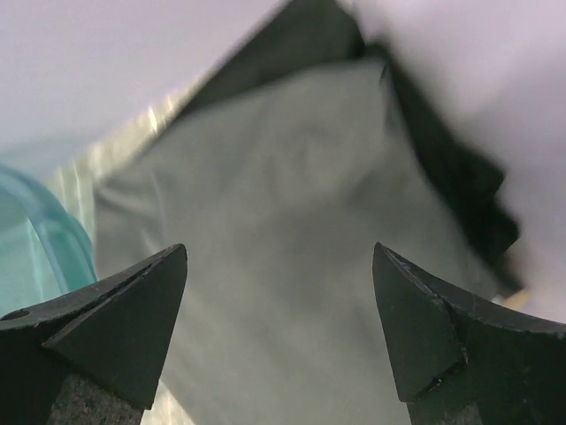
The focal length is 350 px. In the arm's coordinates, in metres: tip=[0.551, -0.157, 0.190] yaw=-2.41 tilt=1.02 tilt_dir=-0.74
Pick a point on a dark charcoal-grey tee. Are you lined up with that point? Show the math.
Dark charcoal-grey tee: at (292, 221)
Where the gripper would land if it went straight down: (299, 255)
Offset right in the image ≈ -0.005 m
Offset up in the image ≈ 0.022 m
Image right, in the arm's axes = (cos(yaw), sin(yaw)) = (cos(-2.41), sin(-2.41)) = (-0.744, -0.668)
Image up, in the arm's axes = (-sin(yaw), cos(yaw)) = (0.668, -0.744)
Move = offset right × image right + offset up × image up = -0.005 × (-0.744, -0.668) + 0.022 × (0.668, -0.744) = (0.018, -0.013) m
Goal = tip + move = (0.551, -0.157) + (0.018, -0.013) = (0.569, -0.170) m
Distance to move = √(0.018² + (-0.013)²) = 0.022 m
Lined up (within 0.02 m)? 0.022 ≥ 0.02, so no
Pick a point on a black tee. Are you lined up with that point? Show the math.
Black tee: at (459, 186)
Where the gripper would land if it went straight down: (299, 255)
Offset right in the image ≈ 0.096 m
Offset up in the image ≈ 0.041 m
Image right, in the arm's axes = (cos(yaw), sin(yaw)) = (cos(-2.41), sin(-2.41)) = (-0.744, -0.668)
Image up, in the arm's axes = (-sin(yaw), cos(yaw)) = (0.668, -0.744)
Move = offset right × image right + offset up × image up = 0.096 × (-0.744, -0.668) + 0.041 × (0.668, -0.744) = (-0.044, -0.095) m
Goal = tip + move = (0.551, -0.157) + (-0.044, -0.095) = (0.507, -0.252) m
Distance to move = √((-0.044)² + (-0.095)²) = 0.105 m
Lined up (within 0.02 m)? 0.105 ≥ 0.02, so no
